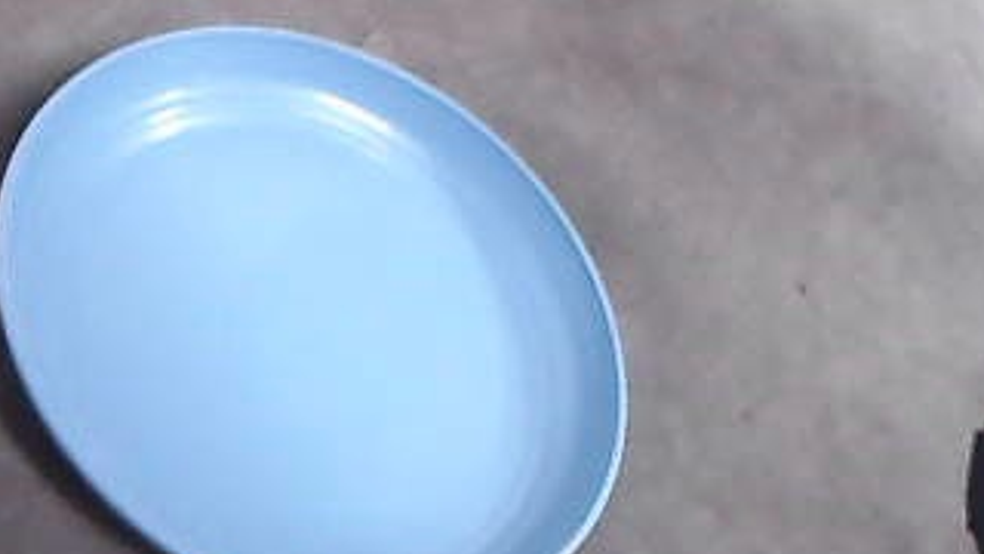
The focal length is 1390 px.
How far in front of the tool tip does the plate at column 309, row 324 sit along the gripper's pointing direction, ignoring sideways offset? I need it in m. 0.273 meters
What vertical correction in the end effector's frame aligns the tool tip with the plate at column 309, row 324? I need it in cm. down 13.2 centimeters
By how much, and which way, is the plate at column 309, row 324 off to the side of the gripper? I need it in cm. left 4.7 centimeters
